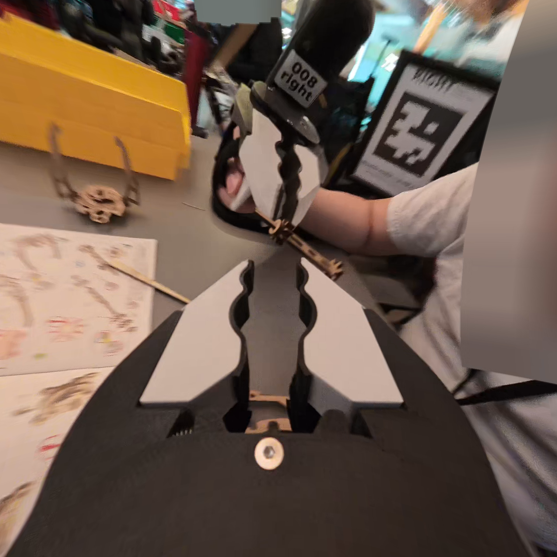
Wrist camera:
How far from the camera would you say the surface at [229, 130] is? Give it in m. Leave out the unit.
0.23
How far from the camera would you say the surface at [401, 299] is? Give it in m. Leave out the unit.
0.59
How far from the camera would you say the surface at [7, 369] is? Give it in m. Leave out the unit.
0.15
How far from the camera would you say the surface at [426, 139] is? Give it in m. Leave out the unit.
0.62
